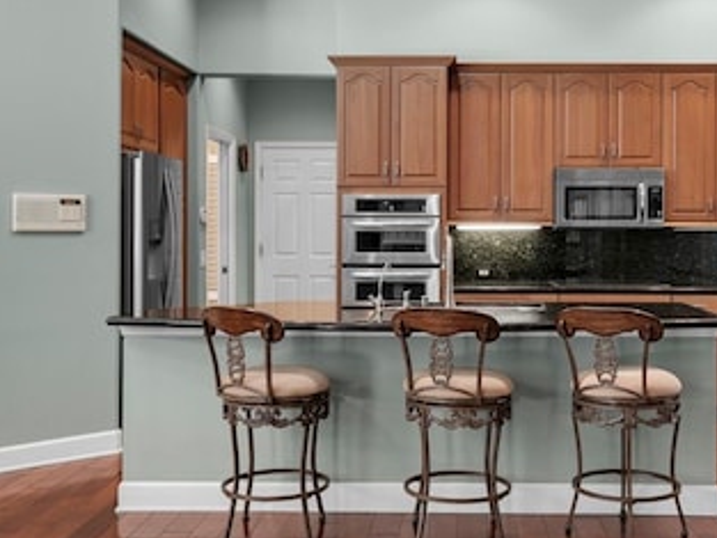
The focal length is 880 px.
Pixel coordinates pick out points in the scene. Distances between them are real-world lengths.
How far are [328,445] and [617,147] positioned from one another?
11.4 feet

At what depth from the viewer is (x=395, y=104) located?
642 cm

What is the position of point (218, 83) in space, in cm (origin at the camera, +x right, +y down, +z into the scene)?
(-115, -155, 739)

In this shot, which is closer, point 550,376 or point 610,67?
point 550,376

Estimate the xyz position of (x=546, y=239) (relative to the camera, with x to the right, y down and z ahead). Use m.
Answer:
(1.49, -0.24, 6.82)

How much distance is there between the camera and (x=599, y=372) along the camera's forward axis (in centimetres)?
364

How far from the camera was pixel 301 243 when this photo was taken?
8171 mm

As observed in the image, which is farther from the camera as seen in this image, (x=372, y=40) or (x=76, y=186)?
(x=372, y=40)

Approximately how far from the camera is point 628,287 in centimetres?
619

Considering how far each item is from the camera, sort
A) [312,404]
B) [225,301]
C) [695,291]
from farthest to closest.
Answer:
1. [225,301]
2. [695,291]
3. [312,404]

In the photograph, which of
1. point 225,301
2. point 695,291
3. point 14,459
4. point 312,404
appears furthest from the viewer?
point 225,301

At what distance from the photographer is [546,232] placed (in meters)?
6.82

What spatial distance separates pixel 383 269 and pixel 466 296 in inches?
24.7

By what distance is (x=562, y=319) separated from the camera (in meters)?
3.60

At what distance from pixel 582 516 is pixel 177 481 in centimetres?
193

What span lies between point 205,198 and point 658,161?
3519 mm

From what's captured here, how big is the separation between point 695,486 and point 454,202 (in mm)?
3098

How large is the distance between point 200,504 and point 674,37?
4.78 m

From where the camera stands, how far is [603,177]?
20.9 feet

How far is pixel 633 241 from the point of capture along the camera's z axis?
6.73m

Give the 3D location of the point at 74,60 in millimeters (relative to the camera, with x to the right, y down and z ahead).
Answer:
(-1625, -1207, 5194)

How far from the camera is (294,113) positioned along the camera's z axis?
819cm
